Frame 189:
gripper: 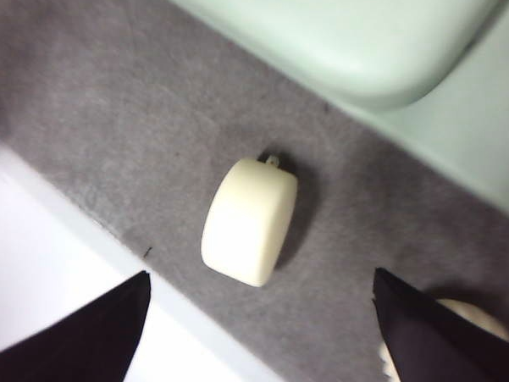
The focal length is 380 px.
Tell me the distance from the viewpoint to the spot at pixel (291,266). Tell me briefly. Maybe 21.7 centimetres.
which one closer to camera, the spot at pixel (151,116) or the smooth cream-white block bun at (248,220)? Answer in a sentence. It's the smooth cream-white block bun at (248,220).
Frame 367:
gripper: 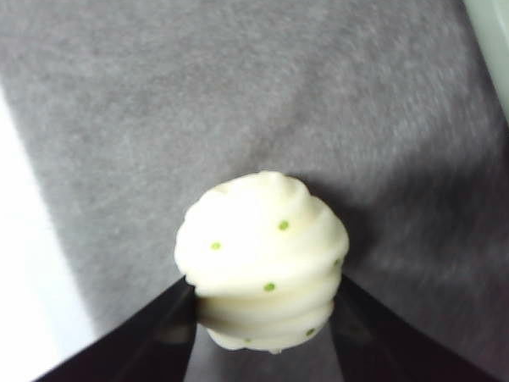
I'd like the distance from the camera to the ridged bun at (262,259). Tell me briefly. 9.6 centimetres, roughly.
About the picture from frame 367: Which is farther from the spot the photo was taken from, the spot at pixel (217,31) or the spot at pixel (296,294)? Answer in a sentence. The spot at pixel (217,31) is the farther one.
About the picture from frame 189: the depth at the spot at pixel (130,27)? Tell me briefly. Approximately 24.2 centimetres.
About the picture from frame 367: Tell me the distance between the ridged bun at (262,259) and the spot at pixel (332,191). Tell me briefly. roughly 4.7 centimetres
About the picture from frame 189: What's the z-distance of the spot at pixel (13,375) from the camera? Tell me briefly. Around 7.0 centimetres.
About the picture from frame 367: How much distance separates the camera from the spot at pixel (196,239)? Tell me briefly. Somewhere near 10.3 centimetres.
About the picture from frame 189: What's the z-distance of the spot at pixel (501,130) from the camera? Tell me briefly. Somewhere near 13.0 centimetres.
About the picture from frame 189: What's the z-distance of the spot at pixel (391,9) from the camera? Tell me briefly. Around 10.9 centimetres.
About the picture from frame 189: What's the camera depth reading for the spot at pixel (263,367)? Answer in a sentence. The depth is 22.6 centimetres.
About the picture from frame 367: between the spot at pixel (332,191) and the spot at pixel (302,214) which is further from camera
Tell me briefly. The spot at pixel (332,191), I'd say.
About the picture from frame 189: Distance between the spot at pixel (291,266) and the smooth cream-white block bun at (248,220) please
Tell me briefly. Somewhere around 5.2 centimetres.
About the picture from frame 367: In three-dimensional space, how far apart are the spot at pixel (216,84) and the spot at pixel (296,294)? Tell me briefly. Approximately 7.7 centimetres.
